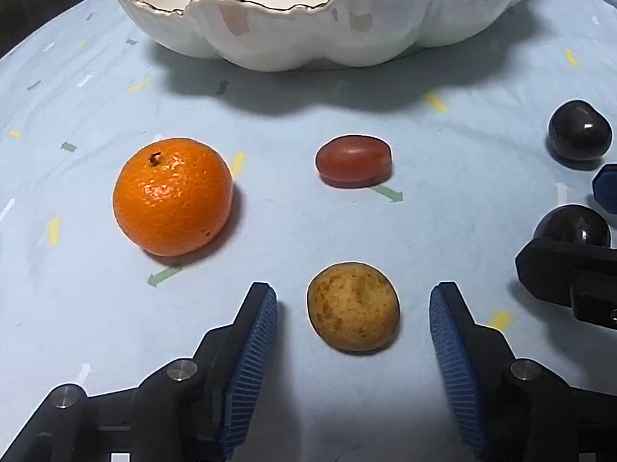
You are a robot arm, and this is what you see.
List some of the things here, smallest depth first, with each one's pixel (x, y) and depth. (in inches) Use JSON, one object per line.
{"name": "small brown potato", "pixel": [353, 306], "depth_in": 4.2}
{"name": "blueberry", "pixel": [577, 132], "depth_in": 5.8}

